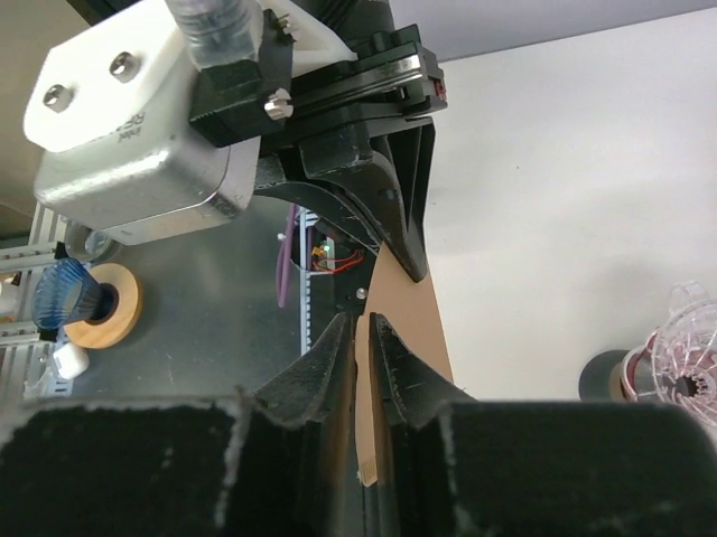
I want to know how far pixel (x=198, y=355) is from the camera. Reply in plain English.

579mm from the camera.

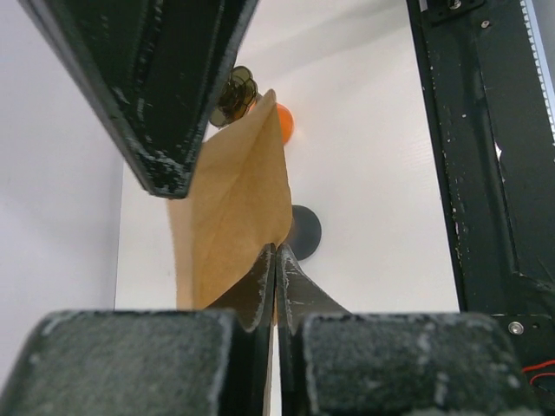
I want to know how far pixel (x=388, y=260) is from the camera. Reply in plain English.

473mm from the camera.

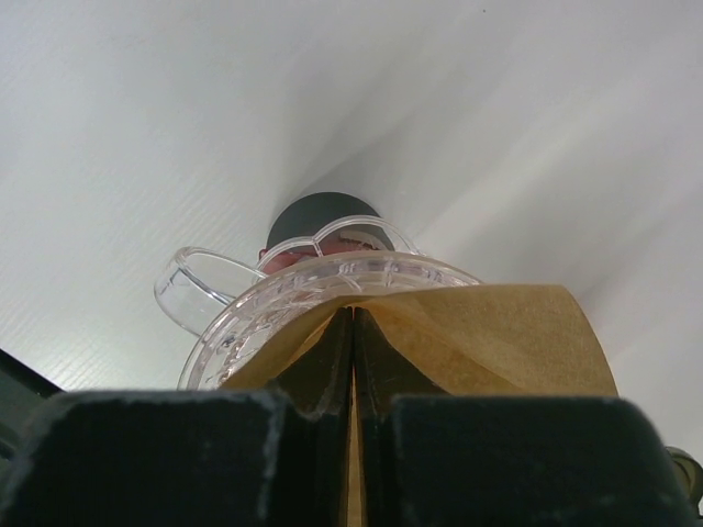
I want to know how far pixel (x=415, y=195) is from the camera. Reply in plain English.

311mm from the camera.

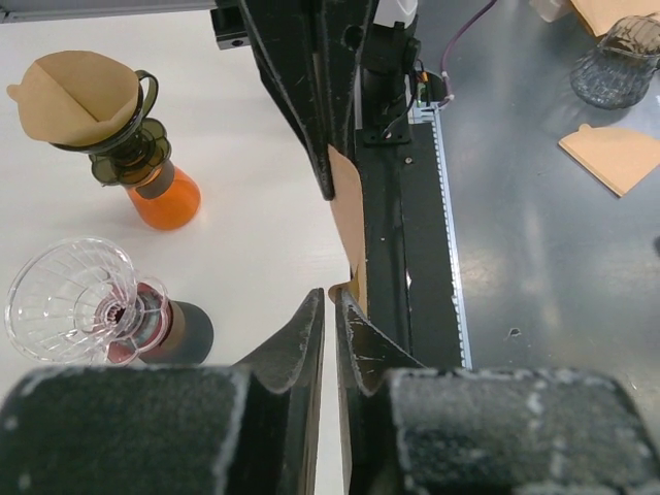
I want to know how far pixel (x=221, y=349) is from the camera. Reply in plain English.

503mm from the camera.

